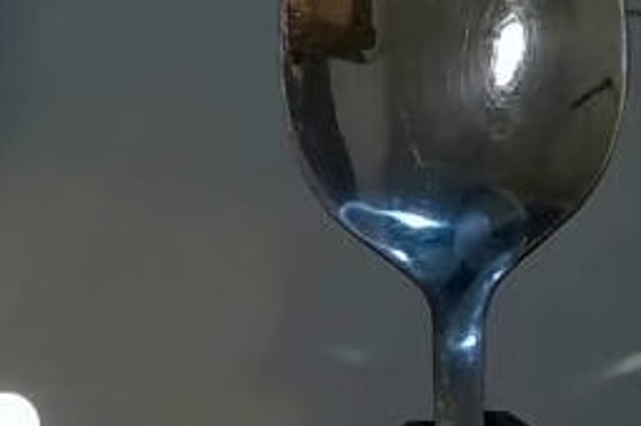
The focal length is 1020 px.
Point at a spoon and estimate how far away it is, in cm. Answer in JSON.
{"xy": [454, 13], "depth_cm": 11.3}
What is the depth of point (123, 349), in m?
0.659
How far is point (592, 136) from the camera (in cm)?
11.8
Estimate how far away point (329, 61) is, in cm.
11.8
